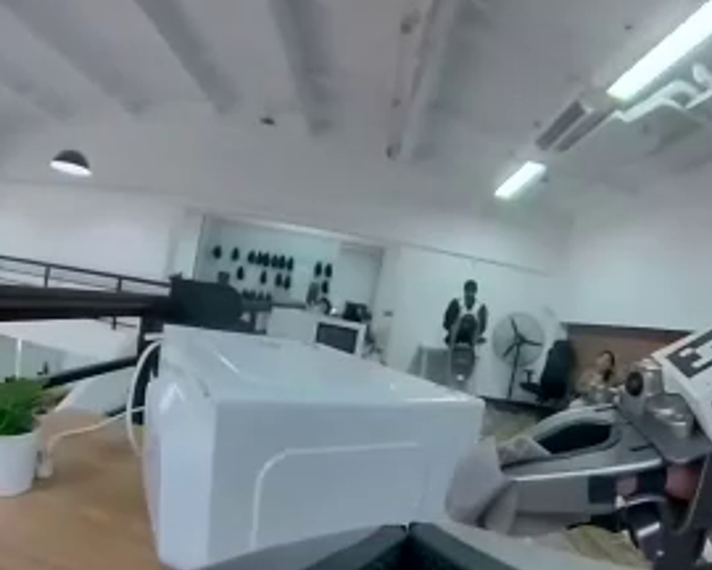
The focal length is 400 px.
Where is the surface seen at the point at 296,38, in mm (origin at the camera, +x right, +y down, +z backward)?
(-633, -2463, -3711)

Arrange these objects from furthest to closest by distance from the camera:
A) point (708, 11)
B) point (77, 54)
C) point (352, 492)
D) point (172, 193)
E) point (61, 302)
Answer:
point (172, 193), point (77, 54), point (708, 11), point (61, 302), point (352, 492)

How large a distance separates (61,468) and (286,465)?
0.541m

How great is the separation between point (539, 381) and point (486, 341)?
35.87 inches

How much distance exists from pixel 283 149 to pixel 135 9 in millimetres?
2632

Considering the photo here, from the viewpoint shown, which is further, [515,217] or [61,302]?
[515,217]

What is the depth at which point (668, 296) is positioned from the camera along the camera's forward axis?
324.2 centimetres

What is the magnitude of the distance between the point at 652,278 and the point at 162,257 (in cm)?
631.7

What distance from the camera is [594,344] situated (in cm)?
430.8

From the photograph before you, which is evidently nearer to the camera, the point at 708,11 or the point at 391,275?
the point at 708,11

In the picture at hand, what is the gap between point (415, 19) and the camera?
297.3 cm

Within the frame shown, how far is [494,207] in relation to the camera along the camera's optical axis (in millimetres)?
5404

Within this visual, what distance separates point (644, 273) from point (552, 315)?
65.98 inches

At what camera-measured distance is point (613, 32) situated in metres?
2.393

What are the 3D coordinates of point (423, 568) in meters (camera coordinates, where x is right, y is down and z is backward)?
(0.016, 0.073, -0.087)

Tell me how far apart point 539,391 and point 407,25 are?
14.854ft

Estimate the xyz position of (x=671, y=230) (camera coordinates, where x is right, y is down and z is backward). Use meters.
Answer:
(3.222, -0.630, -3.367)

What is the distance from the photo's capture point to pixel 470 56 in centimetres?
331.1

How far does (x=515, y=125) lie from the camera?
13.653ft

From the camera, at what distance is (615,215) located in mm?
4352

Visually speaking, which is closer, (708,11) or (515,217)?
(708,11)

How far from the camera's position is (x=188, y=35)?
3957 mm

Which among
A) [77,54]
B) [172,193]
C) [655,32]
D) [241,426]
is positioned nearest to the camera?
[241,426]
